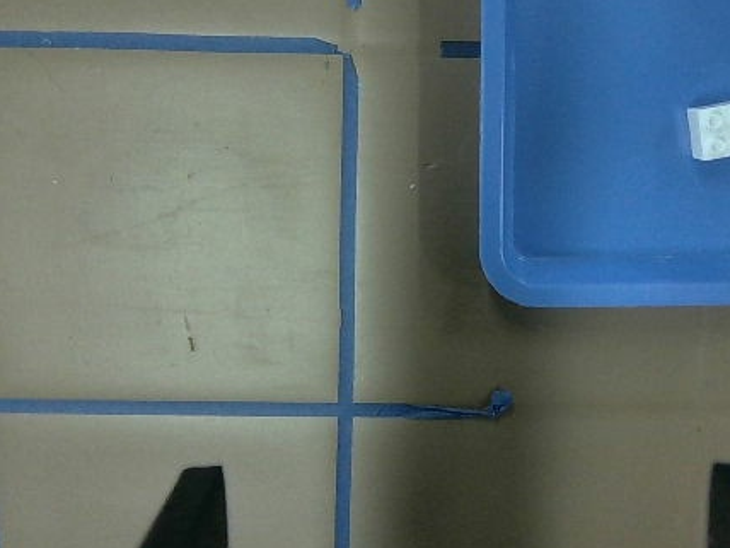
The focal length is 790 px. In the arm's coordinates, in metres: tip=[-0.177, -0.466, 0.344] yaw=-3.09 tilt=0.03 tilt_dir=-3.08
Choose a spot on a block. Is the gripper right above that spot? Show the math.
Block: at (722, 134)
Going straight down, the gripper lands at: (416, 216)
Error right in the image ≈ 0.189 m
Error up in the image ≈ 0.050 m
Image right, in the arm's axes = (cos(yaw), sin(yaw)) = (cos(-3.09), sin(-3.09)) = (-0.999, -0.052)
Image up, in the arm's axes = (-sin(yaw), cos(yaw)) = (0.052, -0.999)
Move = error right × image right + error up × image up = 0.189 × (-0.999, -0.052) + 0.050 × (0.052, -0.999) = (-0.186, -0.060) m
Goal = tip + move = (-0.177, -0.466) + (-0.186, -0.060) = (-0.363, -0.526) m
Length of the move = √((-0.186)² + (-0.060)²) = 0.195 m
Lined up (within 0.02 m)? 0.195 ≥ 0.02, so no
